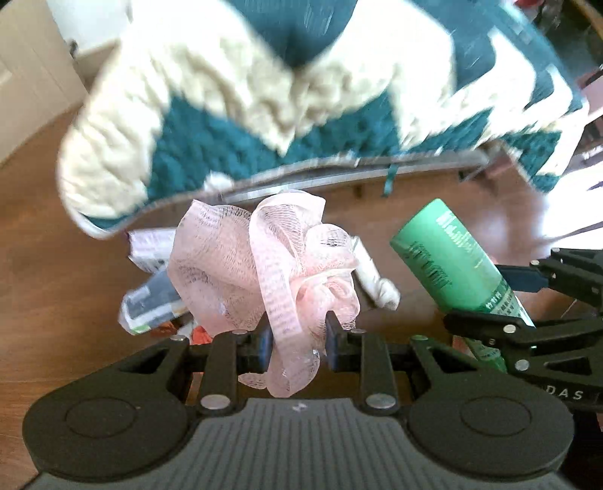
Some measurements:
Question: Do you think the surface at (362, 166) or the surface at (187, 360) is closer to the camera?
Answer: The surface at (187, 360).

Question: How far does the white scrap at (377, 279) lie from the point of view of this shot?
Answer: 19 in.

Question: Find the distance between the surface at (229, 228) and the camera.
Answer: 5 in.

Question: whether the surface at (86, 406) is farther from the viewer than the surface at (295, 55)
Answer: Nope.

